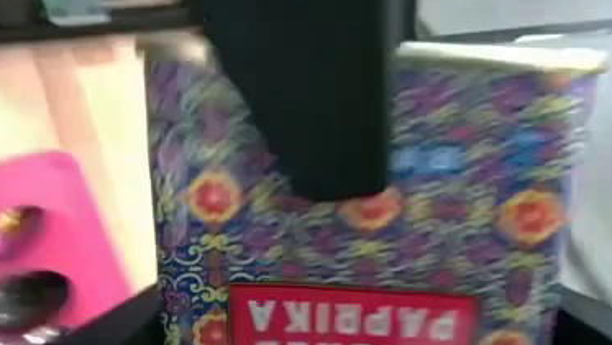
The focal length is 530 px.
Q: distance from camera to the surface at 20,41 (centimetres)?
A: 51 cm.
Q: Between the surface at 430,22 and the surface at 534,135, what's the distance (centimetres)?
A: 225 cm.
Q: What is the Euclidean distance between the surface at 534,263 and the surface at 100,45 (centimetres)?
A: 54 cm.
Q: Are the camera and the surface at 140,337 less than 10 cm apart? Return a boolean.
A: True
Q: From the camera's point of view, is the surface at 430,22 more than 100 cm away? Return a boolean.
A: True
